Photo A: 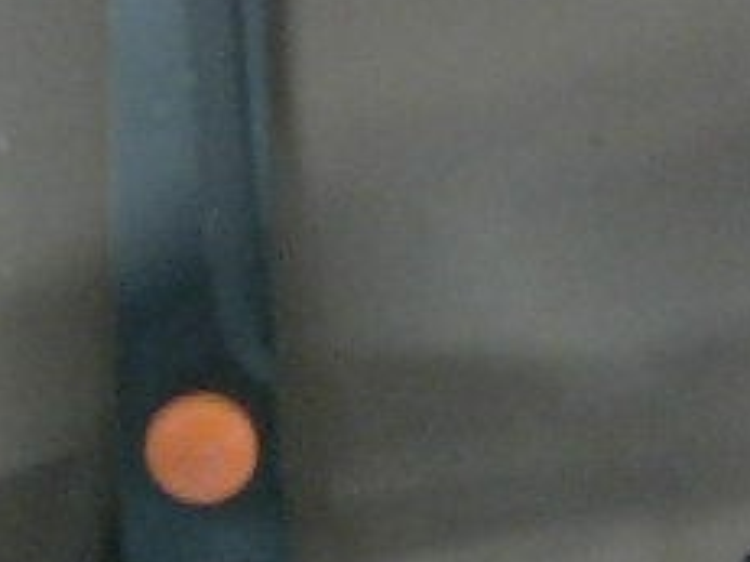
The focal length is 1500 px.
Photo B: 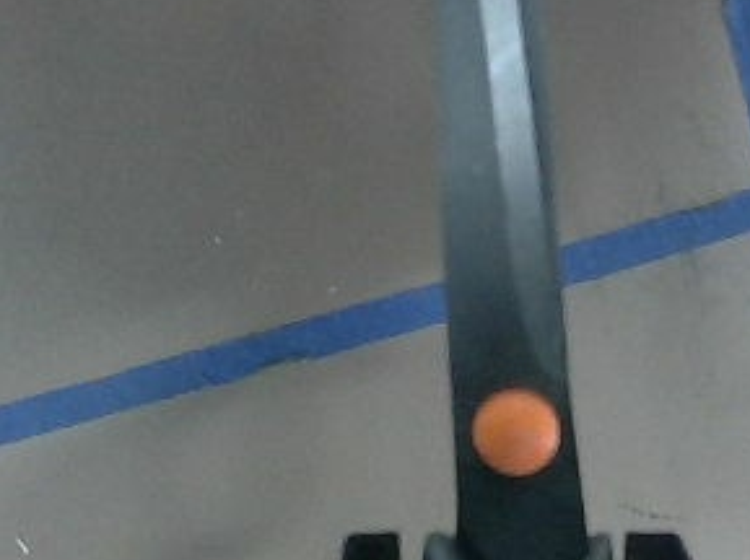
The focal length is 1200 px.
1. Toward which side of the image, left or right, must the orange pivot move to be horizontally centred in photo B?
left
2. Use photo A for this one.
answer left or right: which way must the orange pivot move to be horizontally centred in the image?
right
